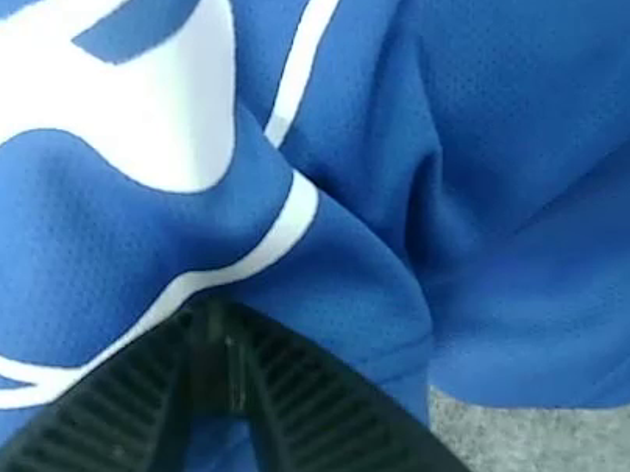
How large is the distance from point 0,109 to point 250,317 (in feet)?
0.167

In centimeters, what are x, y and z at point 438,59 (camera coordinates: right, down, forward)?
(2.1, -3.1, 12.3)

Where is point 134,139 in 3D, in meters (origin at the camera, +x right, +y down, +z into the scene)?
(-0.026, -0.014, 0.098)

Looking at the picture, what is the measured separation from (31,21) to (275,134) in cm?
4.4

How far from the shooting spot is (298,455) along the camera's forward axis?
0.092 metres

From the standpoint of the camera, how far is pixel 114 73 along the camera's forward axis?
0.311 ft

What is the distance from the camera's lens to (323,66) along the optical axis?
11.7 centimetres

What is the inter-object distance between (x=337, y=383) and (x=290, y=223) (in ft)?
0.084

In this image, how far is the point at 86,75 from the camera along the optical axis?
0.308 ft

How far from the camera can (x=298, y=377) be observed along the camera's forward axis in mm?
106

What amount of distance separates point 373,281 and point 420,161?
0.88 inches

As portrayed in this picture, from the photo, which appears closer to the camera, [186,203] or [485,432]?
[186,203]

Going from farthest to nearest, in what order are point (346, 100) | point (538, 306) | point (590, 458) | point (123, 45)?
1. point (590, 458)
2. point (538, 306)
3. point (346, 100)
4. point (123, 45)

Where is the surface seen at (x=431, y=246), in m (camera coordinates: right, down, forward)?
(0.022, 0.002, 0.138)

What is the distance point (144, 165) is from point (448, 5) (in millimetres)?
59

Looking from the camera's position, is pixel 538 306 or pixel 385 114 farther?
pixel 538 306

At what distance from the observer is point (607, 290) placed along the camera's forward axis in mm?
155

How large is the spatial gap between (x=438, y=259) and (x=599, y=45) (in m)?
0.048

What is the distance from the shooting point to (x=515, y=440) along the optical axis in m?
0.193

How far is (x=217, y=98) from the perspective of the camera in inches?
4.30

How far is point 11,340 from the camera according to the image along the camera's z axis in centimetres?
10.2

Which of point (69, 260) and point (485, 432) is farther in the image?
point (485, 432)

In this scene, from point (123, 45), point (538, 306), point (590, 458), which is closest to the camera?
point (123, 45)
